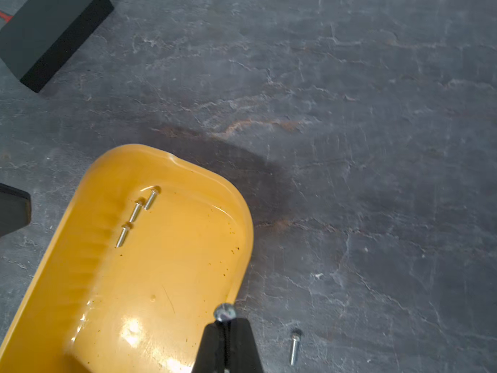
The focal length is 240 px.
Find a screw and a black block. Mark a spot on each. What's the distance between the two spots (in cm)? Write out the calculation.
Screw: at (126, 226), depth ≈ 26.6 cm
Black block: at (55, 21), depth ≈ 32.9 cm
Offset across the image ≈ 28.1 cm
Depth offset = 32.9 − 26.6 = 6.3 cm
Total distance = √(offset across the image² + depth offset²) = √(28.1² + 6.3²) = 28.8 cm
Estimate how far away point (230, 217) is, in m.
0.250
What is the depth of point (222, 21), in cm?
30.6
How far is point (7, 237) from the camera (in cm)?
30.2
